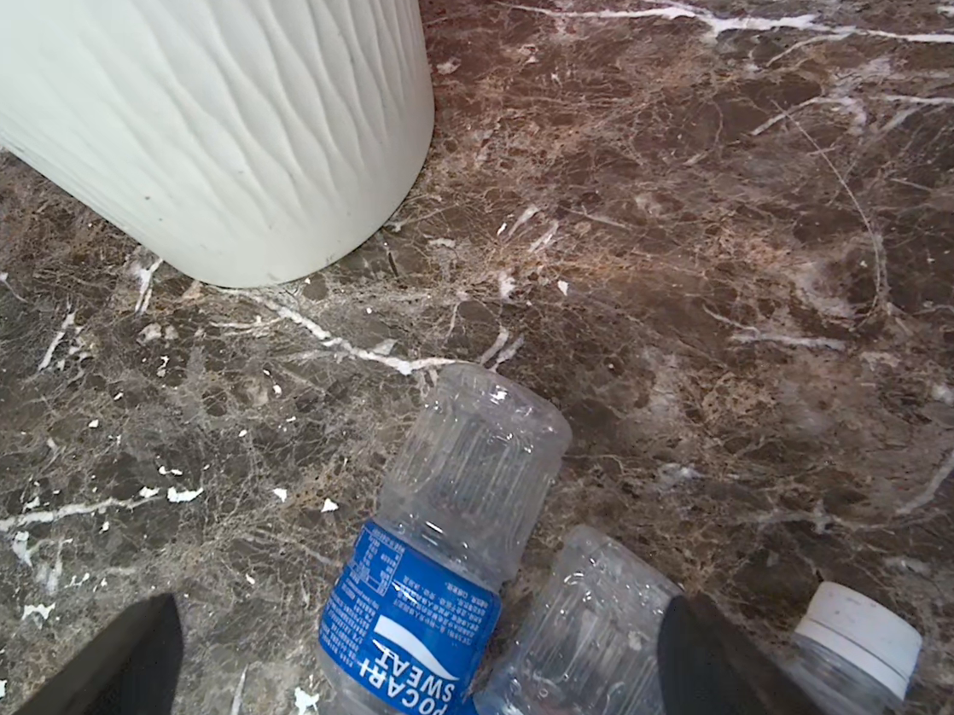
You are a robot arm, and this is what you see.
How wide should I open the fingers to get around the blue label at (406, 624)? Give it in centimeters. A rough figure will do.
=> 6
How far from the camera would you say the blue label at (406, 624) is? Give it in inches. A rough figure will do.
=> 8
